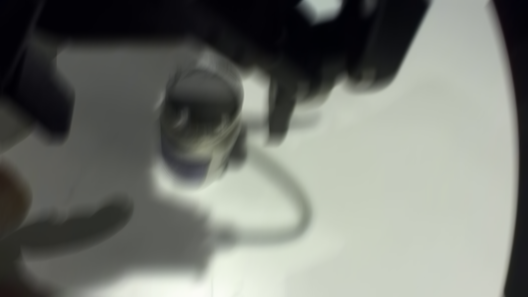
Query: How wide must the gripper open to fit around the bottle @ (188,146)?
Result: Approximately 0.045 m.
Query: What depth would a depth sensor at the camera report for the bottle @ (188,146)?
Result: Approximately 0.199 m.
